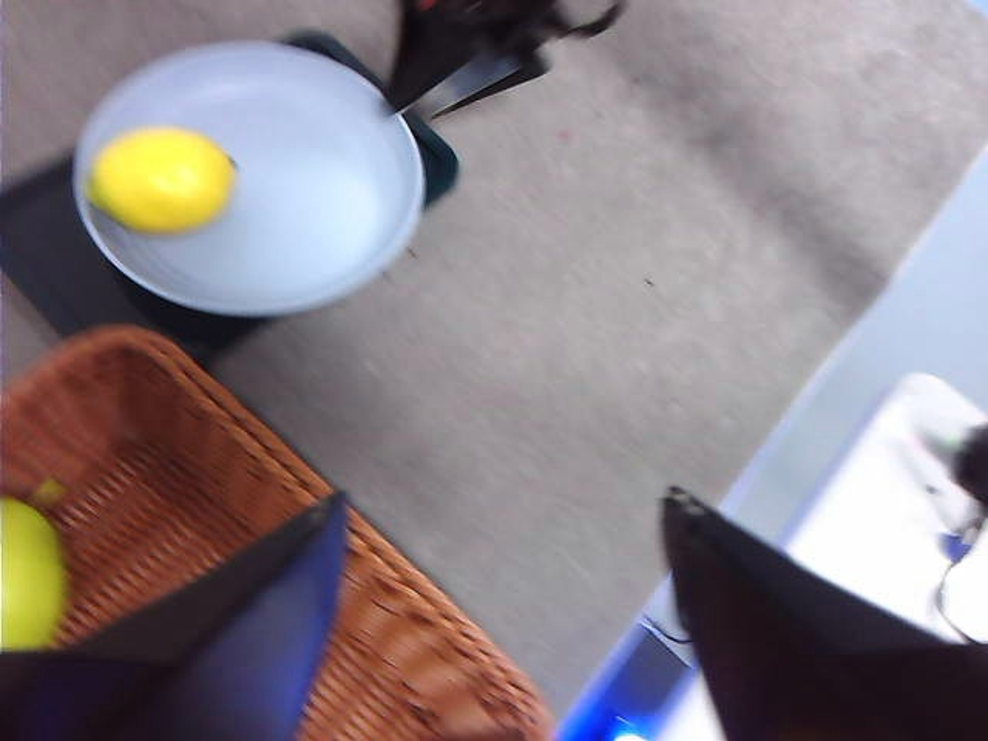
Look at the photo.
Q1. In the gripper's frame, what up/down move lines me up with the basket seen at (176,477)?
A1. 4.4 inches down

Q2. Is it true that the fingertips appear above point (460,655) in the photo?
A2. yes

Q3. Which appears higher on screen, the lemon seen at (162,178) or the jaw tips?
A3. the lemon seen at (162,178)

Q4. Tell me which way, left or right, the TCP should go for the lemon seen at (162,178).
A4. left

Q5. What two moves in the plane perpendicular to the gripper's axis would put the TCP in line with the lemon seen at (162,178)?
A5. 7.6 inches left / 1.4 inches up

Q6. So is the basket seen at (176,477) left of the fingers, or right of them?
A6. left

